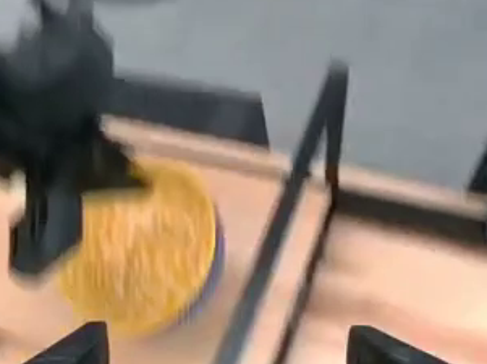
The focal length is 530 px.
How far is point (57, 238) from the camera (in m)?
0.30
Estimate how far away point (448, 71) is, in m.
1.41
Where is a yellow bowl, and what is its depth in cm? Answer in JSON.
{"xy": [135, 272], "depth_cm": 36.7}
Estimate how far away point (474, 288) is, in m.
0.40
